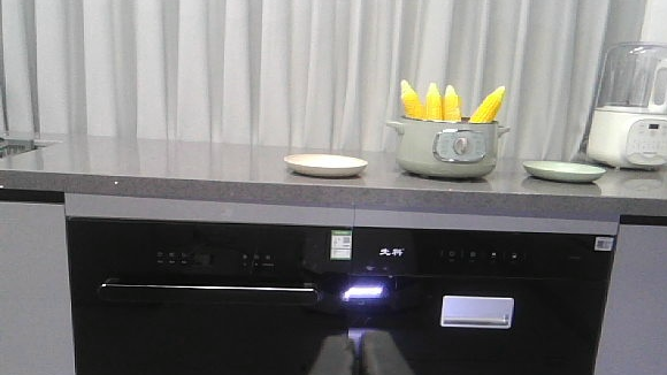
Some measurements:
The pot is approximately 0.12 m in width.
Taking its longest dimension, the pot measures about 0.23 m.
Given the pot and the white blender, the farther one from the lens is the white blender.
The estimated depth of the corn at (x=487, y=112) from the camera is 1.36 m.
